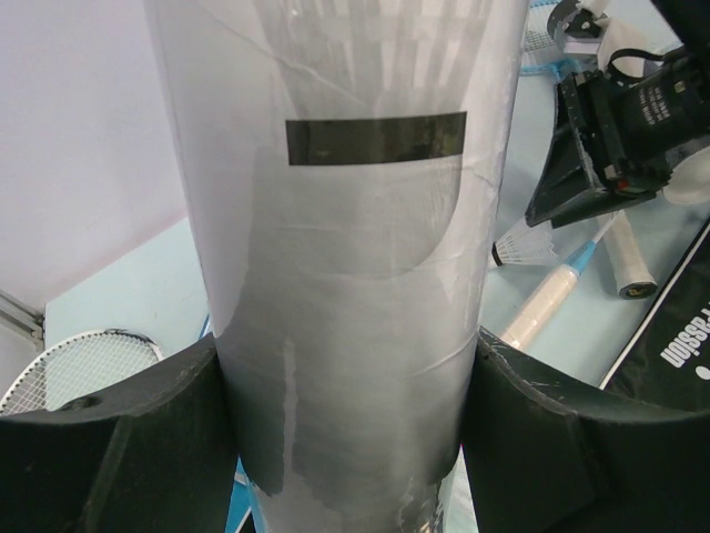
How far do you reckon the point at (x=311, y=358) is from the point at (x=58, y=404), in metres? roughly 0.600 m
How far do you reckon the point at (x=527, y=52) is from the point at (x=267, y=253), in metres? roughly 0.774 m
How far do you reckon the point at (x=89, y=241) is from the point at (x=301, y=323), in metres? roughly 0.712 m
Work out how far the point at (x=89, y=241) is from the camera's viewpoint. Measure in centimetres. roughly 66.1 cm
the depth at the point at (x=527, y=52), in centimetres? roughly 69.9 cm
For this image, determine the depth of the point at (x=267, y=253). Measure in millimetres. roughly 73 mm
